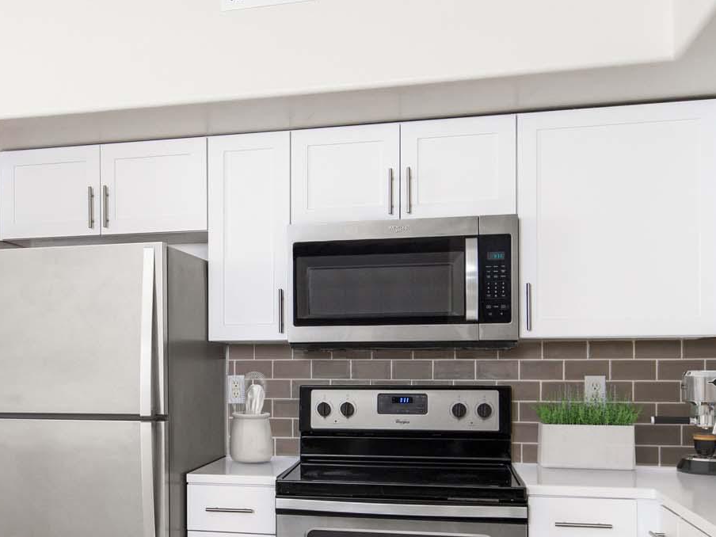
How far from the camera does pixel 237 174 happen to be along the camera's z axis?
3400mm

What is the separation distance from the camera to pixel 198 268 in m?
3.36

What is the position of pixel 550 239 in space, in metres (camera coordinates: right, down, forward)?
(0.60, -0.07, 3.30)

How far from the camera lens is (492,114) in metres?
3.36

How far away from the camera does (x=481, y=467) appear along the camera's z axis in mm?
3307

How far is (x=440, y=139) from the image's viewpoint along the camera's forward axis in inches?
132

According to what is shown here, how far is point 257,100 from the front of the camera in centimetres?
308

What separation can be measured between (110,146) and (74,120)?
267 mm

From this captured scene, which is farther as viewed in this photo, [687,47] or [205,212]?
[205,212]

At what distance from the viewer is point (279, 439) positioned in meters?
3.58

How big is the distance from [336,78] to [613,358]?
54.9 inches

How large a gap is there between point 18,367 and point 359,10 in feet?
5.06

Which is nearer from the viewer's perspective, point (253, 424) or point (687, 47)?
point (687, 47)

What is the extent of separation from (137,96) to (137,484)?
1.25 metres

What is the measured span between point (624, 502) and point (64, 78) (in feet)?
7.19

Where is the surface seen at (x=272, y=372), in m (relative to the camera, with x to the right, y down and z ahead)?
(-0.33, 0.40, 3.63)

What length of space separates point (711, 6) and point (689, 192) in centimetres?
83

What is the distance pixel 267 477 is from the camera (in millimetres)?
3026

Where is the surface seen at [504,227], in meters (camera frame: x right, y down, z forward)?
(0.44, -0.11, 3.20)

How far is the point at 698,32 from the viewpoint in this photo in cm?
273
